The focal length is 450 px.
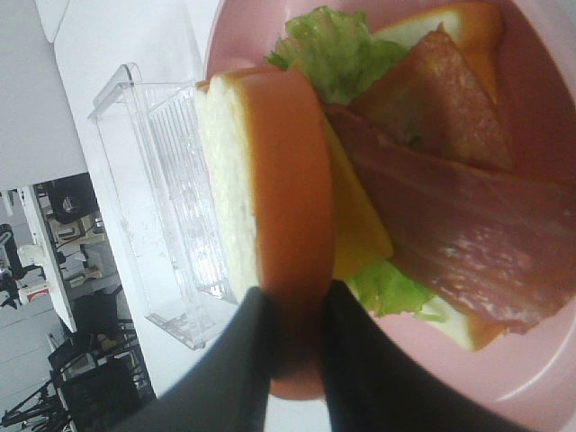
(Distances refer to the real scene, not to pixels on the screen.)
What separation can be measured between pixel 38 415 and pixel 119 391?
1.97 m

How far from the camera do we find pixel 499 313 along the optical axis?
0.13 metres

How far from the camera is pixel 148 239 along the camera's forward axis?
1.395ft

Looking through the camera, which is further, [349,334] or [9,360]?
[9,360]

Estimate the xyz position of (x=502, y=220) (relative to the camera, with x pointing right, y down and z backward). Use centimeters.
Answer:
(5.5, 0.5, -11.6)

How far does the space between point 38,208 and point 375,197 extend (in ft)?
6.82

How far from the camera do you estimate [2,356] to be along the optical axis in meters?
4.12

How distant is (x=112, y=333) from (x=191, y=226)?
2.62 m

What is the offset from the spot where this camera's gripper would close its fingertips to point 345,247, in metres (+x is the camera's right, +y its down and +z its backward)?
(0.021, -0.014, -0.045)

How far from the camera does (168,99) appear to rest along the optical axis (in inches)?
14.17

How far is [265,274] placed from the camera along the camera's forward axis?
102 millimetres

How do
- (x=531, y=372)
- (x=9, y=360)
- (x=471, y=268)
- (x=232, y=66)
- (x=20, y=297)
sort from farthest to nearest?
1. (x=9, y=360)
2. (x=20, y=297)
3. (x=232, y=66)
4. (x=531, y=372)
5. (x=471, y=268)

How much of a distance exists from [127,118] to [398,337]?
12.68 inches

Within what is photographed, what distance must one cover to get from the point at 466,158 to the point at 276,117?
0.175 feet

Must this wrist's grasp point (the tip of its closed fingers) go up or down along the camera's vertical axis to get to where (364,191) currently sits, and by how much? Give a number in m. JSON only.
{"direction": "up", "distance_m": 0.034}

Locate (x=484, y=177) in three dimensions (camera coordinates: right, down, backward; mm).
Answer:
(50, -6, -115)

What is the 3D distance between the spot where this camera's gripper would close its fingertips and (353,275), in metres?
0.06

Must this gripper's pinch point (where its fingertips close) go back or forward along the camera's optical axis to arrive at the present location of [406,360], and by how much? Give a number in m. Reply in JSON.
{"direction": "back", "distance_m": 0.042}

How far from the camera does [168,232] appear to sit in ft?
1.04

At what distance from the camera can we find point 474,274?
127mm

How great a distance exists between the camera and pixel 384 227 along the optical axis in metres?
0.15

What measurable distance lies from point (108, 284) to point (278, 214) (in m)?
2.87

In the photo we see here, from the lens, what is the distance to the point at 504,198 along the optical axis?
0.11m

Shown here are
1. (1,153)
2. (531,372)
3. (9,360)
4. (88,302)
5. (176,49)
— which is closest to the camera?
(531,372)

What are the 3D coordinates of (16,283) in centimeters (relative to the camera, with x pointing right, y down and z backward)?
(-131.5, 40.8, -220.5)

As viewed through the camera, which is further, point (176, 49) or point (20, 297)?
point (20, 297)

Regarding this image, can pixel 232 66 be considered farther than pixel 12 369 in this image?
No
